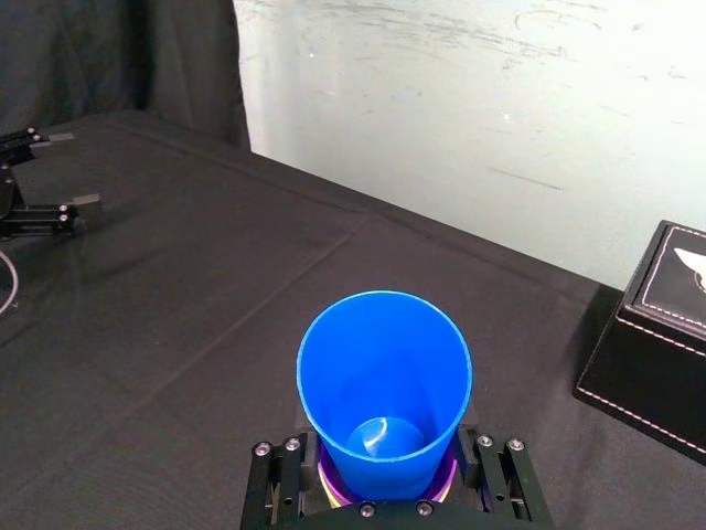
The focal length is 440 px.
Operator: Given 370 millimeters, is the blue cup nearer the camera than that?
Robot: yep
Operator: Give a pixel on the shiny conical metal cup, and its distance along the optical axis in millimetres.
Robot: not in this picture
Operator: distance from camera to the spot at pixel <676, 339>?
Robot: approximately 254 millimeters
